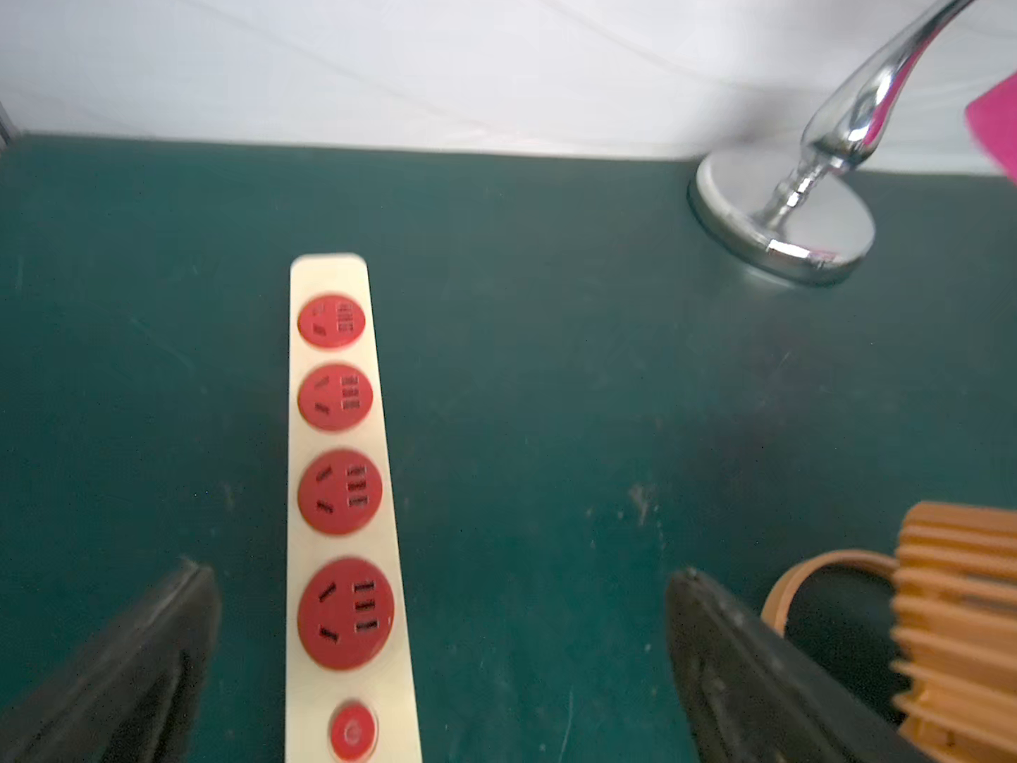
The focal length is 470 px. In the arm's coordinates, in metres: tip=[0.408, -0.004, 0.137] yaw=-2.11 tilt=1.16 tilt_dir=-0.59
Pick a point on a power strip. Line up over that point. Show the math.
Power strip: pixel (347, 646)
Where the gripper would land: (410, 658)
Gap right in the image ≈ -0.023 m
Gap up in the image ≈ 0.003 m
Image right, in the arm's axes = (cos(yaw), sin(yaw)) = (cos(-2.11), sin(-2.11)) = (-0.513, -0.858)
Image up, in the arm's axes = (-sin(yaw), cos(yaw)) = (0.858, -0.513)
Move = gap right × image right + gap up × image up = -0.023 × (-0.513, -0.858) + 0.003 × (0.858, -0.513) = (0.014, 0.018) m
Goal = tip + move = (0.408, -0.004) + (0.014, 0.018) = (0.422, 0.014) m
Distance to move = √(0.014² + 0.018²) = 0.023 m
Lined up before moving (within 0.02 m)? 0.023 ≥ 0.02, so no
